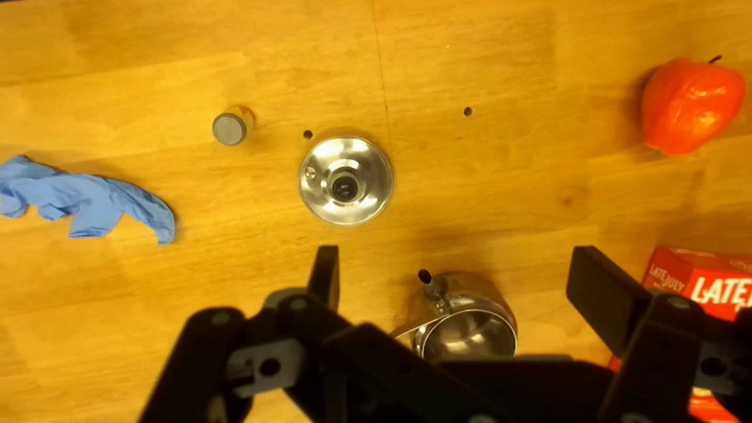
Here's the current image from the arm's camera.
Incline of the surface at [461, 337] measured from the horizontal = 9 degrees
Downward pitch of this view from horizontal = 69 degrees
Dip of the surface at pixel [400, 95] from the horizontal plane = 0 degrees
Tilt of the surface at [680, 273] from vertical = 9 degrees
